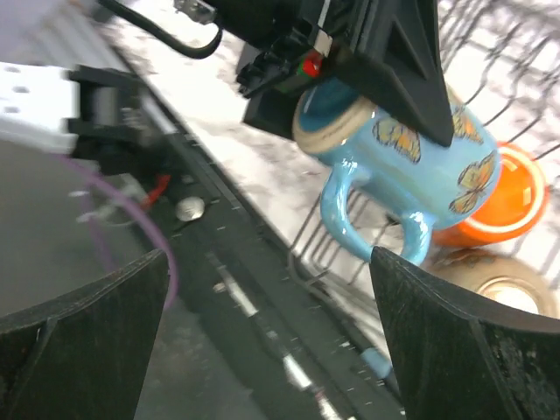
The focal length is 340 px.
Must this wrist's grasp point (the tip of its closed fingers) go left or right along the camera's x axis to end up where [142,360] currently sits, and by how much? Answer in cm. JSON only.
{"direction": "left", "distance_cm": 4.2}

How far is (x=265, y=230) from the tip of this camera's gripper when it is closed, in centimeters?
25.8

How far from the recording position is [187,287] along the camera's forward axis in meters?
0.407

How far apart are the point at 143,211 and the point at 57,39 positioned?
1.011 ft

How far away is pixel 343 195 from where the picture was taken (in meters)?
0.189

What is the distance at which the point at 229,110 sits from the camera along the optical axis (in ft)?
1.444

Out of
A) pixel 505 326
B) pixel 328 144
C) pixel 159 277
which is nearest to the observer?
pixel 505 326

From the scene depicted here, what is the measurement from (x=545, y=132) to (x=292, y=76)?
355 millimetres

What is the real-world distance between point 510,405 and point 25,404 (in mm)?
91

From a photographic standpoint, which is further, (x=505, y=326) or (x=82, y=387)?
(x=82, y=387)

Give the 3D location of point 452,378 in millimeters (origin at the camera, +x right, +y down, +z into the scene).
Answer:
(38, 37, 75)

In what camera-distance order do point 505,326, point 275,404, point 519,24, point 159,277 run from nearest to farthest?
point 505,326 → point 159,277 → point 275,404 → point 519,24

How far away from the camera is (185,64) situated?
1.520 feet

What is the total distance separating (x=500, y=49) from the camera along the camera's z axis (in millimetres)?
395

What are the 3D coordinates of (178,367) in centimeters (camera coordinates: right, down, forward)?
(-12.0, 18.0, 39.4)

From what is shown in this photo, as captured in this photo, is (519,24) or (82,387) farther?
(519,24)

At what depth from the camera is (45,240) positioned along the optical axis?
0.449 metres

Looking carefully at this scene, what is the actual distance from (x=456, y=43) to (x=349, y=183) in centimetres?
33.1

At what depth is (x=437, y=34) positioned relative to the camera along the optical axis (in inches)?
6.15

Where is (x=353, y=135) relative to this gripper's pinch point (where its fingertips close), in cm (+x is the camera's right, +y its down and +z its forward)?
(4.3, -5.9, 2.8)

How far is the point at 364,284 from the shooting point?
1.238 ft

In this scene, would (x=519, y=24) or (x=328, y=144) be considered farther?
(x=519, y=24)

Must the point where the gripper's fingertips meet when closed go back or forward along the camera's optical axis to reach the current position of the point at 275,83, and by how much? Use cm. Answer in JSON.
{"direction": "forward", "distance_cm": 2.1}

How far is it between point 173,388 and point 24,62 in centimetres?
51.2

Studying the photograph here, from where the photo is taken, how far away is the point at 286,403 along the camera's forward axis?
36.8 centimetres

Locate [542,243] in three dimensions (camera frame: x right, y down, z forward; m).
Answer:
(0.272, 0.033, 0.354)

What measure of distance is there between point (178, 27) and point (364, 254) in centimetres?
44.4
